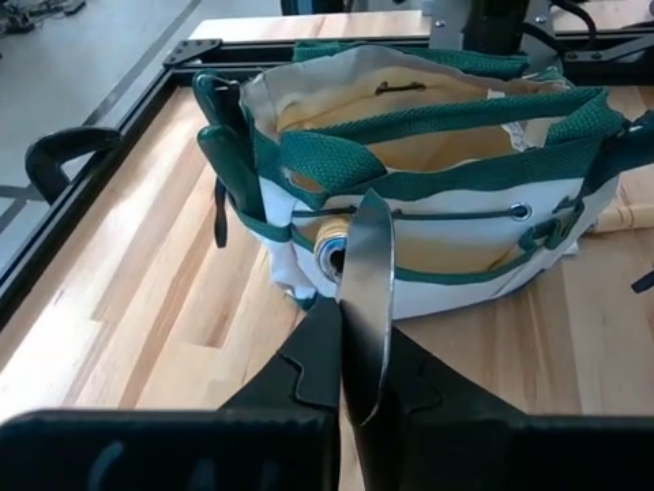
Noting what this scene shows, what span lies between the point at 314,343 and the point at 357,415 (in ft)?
0.053

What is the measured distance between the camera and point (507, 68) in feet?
0.804

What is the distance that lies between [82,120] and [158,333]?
7.462 ft

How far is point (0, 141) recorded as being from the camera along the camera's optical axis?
2.110 meters

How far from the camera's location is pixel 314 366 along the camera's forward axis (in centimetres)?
7.1

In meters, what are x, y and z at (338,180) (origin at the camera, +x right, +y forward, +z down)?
(0.005, 0.200, -0.029)

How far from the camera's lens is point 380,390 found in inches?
2.74

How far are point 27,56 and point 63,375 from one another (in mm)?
3312

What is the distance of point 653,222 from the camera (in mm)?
332

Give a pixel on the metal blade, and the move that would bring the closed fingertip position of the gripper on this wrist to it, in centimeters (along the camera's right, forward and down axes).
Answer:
(365, 300), offset (0.5, -2.0, -0.9)

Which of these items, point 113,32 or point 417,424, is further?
point 113,32

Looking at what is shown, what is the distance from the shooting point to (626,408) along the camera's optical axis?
0.833 feet

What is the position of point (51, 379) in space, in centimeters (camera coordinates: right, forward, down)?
(-19.4, 29.5, 9.4)

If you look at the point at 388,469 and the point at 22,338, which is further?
the point at 22,338

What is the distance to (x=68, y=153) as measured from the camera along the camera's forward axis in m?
0.421

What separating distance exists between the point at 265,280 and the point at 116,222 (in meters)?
0.164

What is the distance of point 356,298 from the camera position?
9.4 centimetres

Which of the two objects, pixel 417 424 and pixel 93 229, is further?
pixel 93 229
